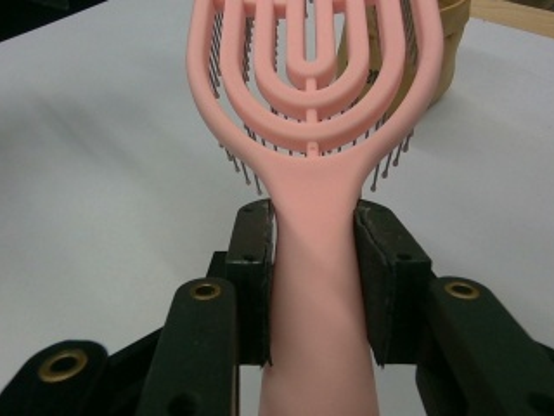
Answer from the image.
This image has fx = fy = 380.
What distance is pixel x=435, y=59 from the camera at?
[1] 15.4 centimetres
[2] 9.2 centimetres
2
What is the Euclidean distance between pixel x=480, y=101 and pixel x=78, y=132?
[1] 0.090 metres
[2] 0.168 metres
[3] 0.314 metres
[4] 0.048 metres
3
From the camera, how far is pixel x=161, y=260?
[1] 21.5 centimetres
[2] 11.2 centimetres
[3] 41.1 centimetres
1
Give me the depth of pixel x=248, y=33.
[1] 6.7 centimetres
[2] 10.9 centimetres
2
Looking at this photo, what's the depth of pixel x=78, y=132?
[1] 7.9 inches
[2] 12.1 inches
2
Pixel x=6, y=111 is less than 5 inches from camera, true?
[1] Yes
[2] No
2
